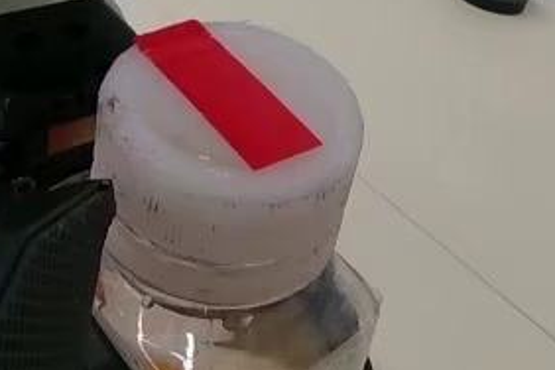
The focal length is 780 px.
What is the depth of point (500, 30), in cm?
61.3
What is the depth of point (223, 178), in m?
0.112
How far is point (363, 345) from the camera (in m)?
0.140
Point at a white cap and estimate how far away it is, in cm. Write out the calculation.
Location: (217, 233)
Edge pixels: (96, 133), (346, 195)
Size in pixels = √((346 − 96)² + (195 − 133)²) = 258 px
Real size ≈ 4.1 cm
Distance = focal length × real size ÷ size in pixels = 780 × 4.1 ÷ 258 = 12.4 cm
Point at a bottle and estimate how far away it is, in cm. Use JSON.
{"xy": [229, 130], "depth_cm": 11.9}
